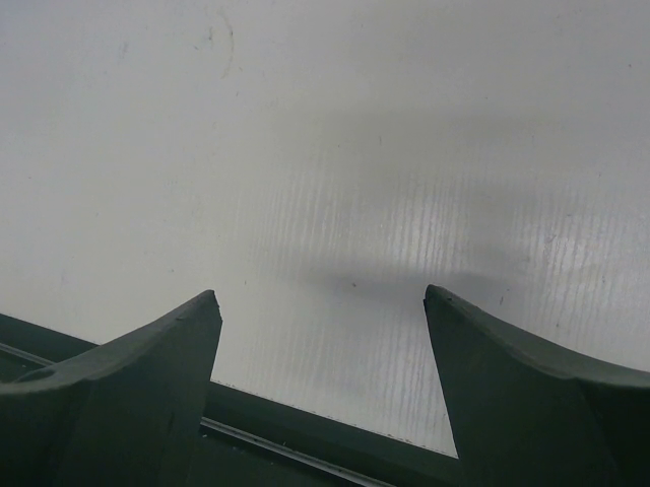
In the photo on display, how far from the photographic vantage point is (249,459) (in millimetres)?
256

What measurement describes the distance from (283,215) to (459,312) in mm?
158

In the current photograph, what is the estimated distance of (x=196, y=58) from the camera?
0.27 meters

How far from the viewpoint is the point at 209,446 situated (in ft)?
0.88

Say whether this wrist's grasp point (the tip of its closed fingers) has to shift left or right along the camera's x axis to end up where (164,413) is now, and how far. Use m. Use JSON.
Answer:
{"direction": "left", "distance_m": 0.038}

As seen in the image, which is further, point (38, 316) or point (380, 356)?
point (38, 316)

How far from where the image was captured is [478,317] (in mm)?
108

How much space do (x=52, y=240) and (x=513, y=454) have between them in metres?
0.36

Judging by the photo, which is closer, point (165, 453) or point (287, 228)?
point (165, 453)

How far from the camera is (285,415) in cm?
25.4

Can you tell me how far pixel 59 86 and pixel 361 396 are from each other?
1.108 ft

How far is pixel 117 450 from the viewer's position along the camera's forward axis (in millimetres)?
75

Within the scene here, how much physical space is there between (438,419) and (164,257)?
8.35 inches

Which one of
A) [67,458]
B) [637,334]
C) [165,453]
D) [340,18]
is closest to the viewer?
[67,458]

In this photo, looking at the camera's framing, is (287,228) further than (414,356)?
Yes

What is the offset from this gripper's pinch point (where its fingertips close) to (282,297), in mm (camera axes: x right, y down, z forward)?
(-26, 15, 103)

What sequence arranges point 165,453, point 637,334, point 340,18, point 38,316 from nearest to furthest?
point 165,453
point 637,334
point 340,18
point 38,316

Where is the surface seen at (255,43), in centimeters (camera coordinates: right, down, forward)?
(-4.6, -13.4, 25.8)

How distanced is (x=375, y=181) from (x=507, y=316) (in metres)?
0.10

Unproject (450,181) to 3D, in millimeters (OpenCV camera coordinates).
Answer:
(69, -37, 218)

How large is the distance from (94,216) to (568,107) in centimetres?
32.8

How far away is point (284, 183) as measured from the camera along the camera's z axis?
0.25 meters

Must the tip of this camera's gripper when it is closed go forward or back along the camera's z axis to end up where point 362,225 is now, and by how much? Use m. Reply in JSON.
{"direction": "forward", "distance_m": 0.085}

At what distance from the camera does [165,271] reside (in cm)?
28.4

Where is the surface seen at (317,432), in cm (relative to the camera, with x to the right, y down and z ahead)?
(-0.5, 11.7, 24.7)

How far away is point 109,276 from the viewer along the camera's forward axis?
0.30 meters

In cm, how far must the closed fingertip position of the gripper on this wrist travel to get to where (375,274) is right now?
8.9
